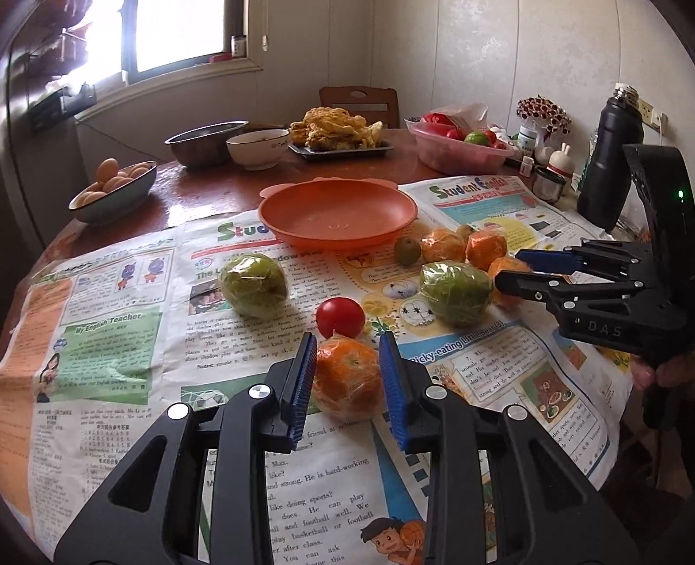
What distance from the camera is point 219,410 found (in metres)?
0.074

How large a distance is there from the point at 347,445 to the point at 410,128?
49.3 centimetres

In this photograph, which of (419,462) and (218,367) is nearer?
(419,462)

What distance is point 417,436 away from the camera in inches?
2.60

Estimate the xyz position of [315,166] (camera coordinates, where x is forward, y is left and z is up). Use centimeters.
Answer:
(44.3, 5.5, 20.2)

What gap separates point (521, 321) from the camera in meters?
0.184

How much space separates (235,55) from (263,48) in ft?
0.444

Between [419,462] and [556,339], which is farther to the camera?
[556,339]

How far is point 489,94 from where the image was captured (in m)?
0.749

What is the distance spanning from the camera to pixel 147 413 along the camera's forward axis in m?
0.116

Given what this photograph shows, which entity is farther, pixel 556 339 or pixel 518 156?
pixel 518 156

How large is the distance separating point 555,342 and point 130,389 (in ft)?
1.014

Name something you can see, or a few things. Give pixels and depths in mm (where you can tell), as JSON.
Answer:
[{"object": "plastic-wrapped orange", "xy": [347, 378], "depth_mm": 119}, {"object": "red tomato", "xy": [340, 317], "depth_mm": 159}, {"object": "black bottle", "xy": [609, 158]}]

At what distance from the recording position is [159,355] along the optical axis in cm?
14.9

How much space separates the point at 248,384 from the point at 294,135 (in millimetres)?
565

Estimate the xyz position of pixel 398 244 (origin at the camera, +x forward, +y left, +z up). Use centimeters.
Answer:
(22.6, -4.3, 3.2)

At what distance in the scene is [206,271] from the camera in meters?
0.216

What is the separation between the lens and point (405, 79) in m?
1.040
